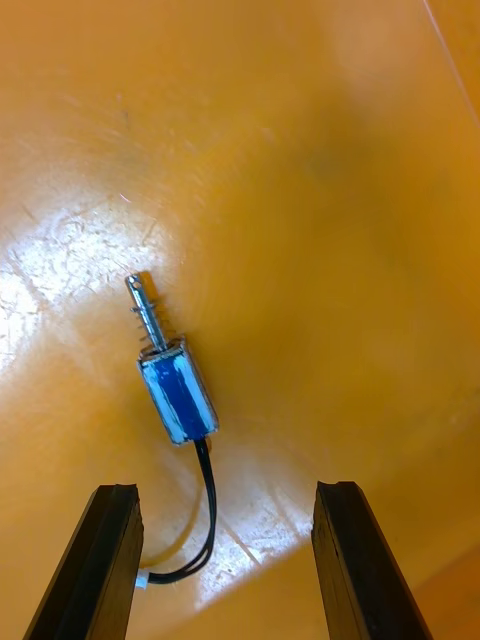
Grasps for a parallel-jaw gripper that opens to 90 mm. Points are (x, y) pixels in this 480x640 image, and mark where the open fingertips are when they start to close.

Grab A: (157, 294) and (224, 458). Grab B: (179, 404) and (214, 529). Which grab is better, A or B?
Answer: A

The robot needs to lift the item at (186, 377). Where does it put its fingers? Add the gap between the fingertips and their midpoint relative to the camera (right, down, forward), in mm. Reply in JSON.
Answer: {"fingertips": [[122, 408], [233, 365]], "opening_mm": 39, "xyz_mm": [-17, 25, 131]}

